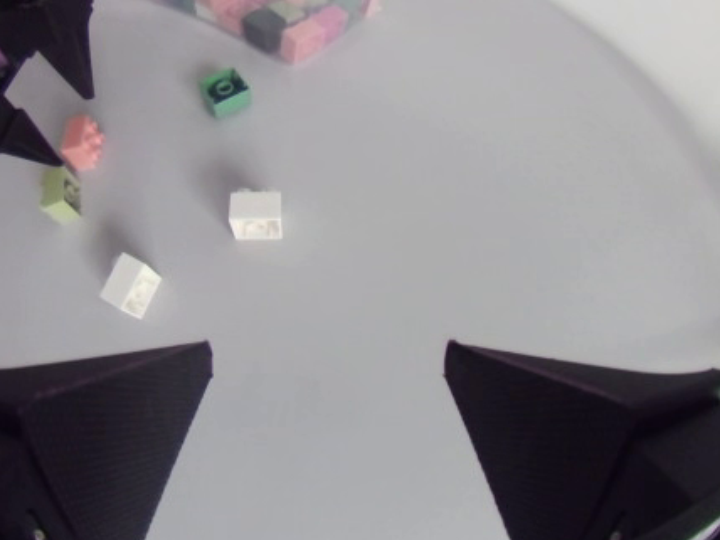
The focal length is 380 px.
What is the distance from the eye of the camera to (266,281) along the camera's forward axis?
24.1cm

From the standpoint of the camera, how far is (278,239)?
251mm

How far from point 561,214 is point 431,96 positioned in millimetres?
153

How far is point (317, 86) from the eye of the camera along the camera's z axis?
0.294m

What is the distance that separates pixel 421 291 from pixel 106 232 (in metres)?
0.228

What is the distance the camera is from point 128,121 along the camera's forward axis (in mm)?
259

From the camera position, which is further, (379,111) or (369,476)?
(379,111)

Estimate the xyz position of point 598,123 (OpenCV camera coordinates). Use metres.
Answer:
(0.272, -0.160, 0.348)

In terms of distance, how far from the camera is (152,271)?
213mm

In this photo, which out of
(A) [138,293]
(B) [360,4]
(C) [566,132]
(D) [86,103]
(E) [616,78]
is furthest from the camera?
(E) [616,78]

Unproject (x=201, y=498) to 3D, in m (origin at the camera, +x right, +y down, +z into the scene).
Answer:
(-0.096, 0.145, 0.194)

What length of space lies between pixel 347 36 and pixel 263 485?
0.380m

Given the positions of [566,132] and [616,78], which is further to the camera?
[616,78]

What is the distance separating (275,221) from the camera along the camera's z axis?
0.238 meters

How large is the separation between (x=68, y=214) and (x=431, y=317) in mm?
272

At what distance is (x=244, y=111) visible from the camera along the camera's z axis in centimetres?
27.6

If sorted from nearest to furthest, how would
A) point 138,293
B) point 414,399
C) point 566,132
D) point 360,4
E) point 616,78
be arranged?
1. point 138,293
2. point 414,399
3. point 360,4
4. point 566,132
5. point 616,78

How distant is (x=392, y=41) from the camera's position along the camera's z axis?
327 millimetres

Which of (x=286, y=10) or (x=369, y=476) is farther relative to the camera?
(x=286, y=10)

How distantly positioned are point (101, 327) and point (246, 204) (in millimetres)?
131

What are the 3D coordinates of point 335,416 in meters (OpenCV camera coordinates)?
(-0.014, 0.091, 0.224)

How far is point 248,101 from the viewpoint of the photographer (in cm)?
27.0

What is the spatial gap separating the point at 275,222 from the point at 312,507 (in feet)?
0.603
